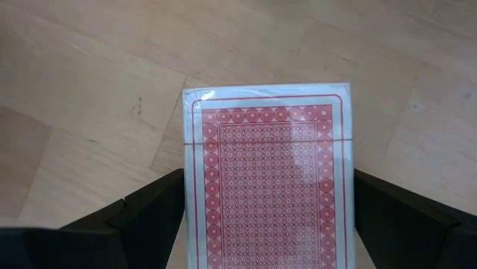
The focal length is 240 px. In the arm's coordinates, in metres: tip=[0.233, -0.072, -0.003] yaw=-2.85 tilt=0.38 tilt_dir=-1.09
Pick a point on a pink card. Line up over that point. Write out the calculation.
Pink card: pixel (268, 172)
Spot straight below the gripper: (262, 177)
Gap right in the picture ~ 0.002 m
Gap up in the picture ~ 0.004 m
Picture right, in the arm's axes = (cos(yaw), sin(yaw)) = (cos(-2.85), sin(-2.85)) = (-0.958, -0.287)
Picture up, in the arm's axes = (-sin(yaw), cos(yaw)) = (0.287, -0.958)
Move = gap right * picture right + gap up * picture up = 0.002 * (-0.958, -0.287) + 0.004 * (0.287, -0.958) = (-0.001, -0.004) m
New position = tip + move = (0.233, -0.072) + (-0.001, -0.004) = (0.232, -0.076) m
Length of the move = sqrt((-0.001)**2 + (-0.004)**2) = 0.004 m
Already lined up (within 0.02 m)? 0.004 < 0.02, so yes
